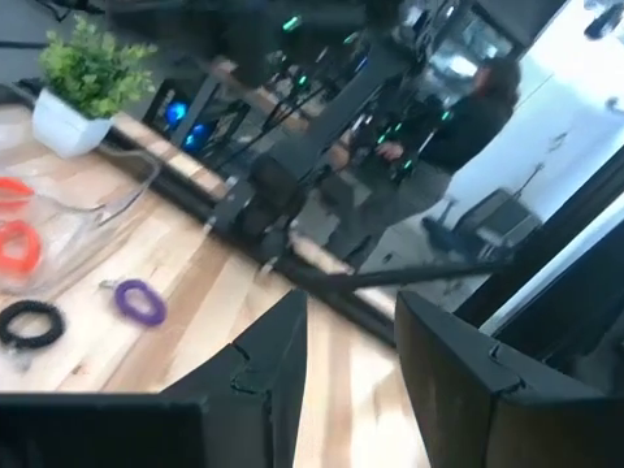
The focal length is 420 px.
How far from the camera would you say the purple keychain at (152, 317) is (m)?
0.433 metres
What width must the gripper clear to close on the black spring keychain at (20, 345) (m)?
0.047 metres
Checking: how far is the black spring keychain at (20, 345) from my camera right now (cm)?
32.4 centimetres
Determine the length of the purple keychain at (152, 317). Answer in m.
0.063 metres
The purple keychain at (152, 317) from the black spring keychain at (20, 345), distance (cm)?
12.5 centimetres
